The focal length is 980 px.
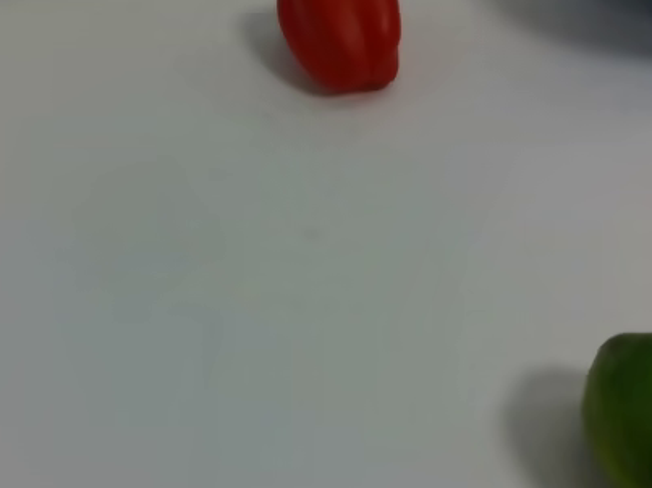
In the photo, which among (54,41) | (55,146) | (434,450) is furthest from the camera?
(54,41)

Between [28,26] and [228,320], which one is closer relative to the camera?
[228,320]

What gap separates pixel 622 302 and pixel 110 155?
0.879ft

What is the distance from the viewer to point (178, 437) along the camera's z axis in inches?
15.82

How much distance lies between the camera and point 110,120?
0.544m

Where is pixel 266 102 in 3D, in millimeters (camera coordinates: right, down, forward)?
(-34, -79, 555)

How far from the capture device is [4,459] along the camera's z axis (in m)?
0.393

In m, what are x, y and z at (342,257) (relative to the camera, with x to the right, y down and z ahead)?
(0.008, 0.007, 0.473)

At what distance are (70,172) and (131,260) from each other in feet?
0.250

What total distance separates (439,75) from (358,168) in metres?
0.091

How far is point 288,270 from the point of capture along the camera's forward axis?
0.467 m

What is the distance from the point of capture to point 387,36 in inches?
21.08

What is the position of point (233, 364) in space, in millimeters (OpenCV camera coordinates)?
(-40, 53, 428)

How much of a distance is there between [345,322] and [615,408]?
5.08 inches

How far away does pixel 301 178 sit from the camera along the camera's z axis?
20.11 inches

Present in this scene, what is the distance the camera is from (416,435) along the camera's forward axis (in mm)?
404

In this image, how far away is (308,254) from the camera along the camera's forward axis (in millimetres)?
474

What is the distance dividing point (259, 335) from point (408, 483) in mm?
97

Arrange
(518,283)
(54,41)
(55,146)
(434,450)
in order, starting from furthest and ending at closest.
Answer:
(54,41) > (55,146) > (518,283) > (434,450)

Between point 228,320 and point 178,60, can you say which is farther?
point 178,60

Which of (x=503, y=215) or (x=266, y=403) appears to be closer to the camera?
(x=266, y=403)

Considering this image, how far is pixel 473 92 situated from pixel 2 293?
10.90 inches

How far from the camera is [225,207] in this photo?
497 mm
